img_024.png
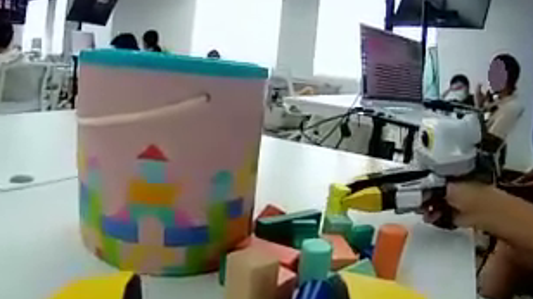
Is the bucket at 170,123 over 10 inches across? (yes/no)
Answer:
No.
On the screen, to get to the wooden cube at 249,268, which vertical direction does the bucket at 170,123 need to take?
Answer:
Down.
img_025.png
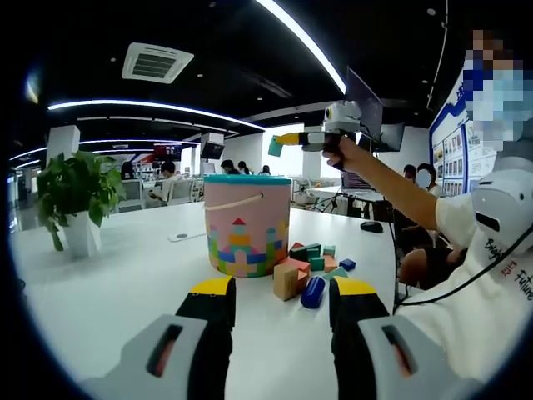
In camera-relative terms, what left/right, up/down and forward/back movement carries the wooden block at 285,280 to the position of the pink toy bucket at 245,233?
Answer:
2.9 inches to the left; 2.6 inches up; 2.3 inches forward.
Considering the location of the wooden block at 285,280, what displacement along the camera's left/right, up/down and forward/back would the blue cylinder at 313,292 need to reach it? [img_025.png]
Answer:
1.8 inches to the left; 0.8 inches up; 0.3 inches forward.
